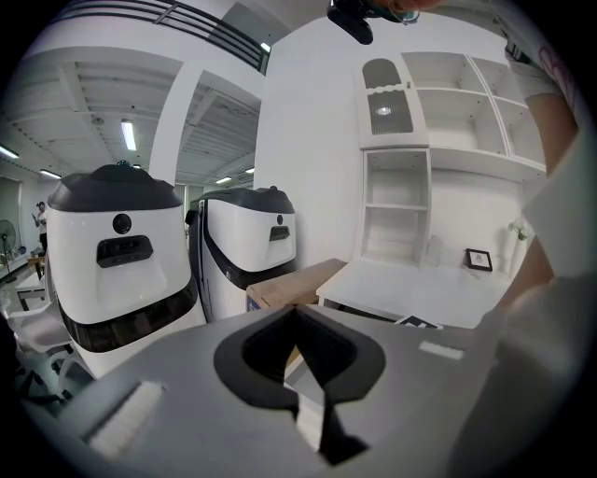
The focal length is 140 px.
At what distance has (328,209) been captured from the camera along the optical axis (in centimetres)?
92.8

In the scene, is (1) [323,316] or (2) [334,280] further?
(2) [334,280]

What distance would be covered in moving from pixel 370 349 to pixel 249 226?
24.27 inches

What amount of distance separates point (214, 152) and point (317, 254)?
12.605ft

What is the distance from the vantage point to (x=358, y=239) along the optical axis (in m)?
0.601

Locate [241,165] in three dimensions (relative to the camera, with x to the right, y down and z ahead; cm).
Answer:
(-165.1, -215.7, 382.6)

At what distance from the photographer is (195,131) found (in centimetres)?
200.1

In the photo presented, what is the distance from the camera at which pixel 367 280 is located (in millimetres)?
391

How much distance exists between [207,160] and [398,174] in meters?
4.634

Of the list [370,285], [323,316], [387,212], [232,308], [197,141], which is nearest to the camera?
[323,316]

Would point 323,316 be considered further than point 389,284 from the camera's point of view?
No

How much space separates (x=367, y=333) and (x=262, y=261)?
2.065 ft

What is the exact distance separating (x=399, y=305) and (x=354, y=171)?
0.783m

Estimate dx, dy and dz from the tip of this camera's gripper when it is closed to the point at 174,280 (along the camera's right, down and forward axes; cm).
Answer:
(-42.6, 9.7, 27.8)

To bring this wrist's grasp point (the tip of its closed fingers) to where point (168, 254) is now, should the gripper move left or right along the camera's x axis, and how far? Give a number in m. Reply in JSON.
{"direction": "left", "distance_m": 0.430}

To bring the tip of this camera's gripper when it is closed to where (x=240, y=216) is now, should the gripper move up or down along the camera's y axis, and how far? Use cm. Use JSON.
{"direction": "up", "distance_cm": 14.6}

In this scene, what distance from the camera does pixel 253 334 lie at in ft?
0.214

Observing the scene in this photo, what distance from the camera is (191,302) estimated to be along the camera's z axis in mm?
450

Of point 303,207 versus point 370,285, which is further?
point 303,207

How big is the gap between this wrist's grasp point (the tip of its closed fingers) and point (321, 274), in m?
0.550

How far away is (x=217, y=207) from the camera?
2.006 feet

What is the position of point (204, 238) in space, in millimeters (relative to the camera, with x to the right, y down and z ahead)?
(-471, 7, 655)

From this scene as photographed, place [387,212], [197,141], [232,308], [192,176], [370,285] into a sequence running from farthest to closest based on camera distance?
[192,176] > [197,141] > [387,212] > [232,308] > [370,285]

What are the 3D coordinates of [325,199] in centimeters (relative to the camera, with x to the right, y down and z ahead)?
(20.0, -26.1, 93.8)

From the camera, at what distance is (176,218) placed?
410mm

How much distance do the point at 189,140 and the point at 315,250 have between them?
3522 mm

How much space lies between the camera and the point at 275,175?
1.220 metres
